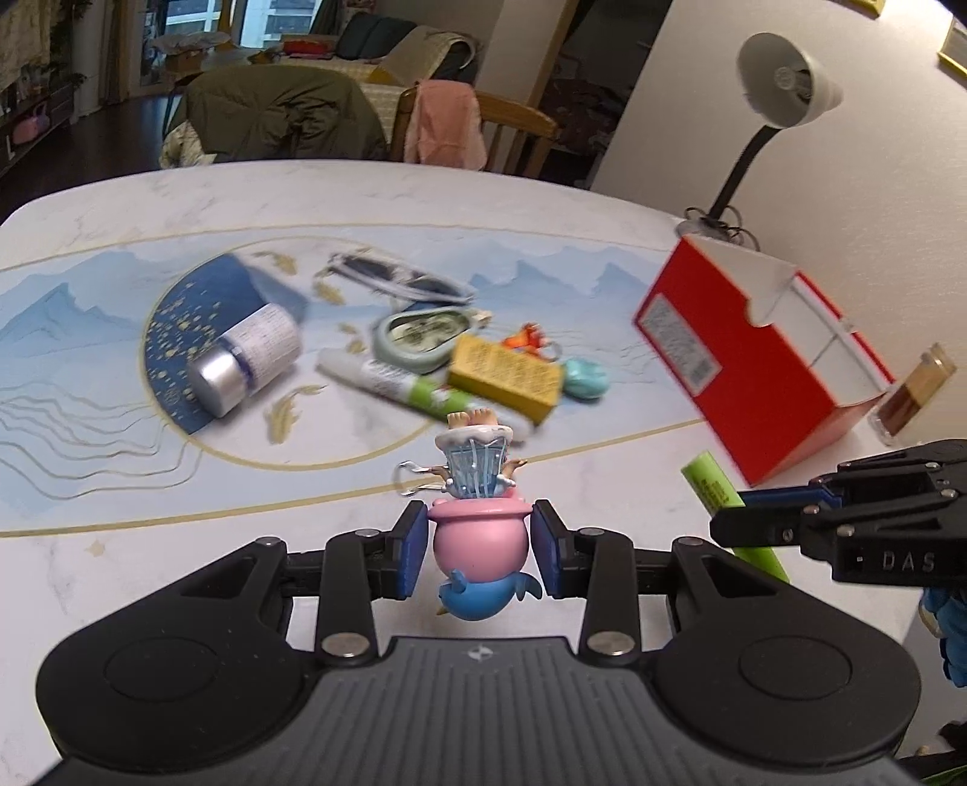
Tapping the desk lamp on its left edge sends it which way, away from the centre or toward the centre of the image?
Away from the centre.
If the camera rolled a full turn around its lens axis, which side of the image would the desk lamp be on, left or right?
Right.
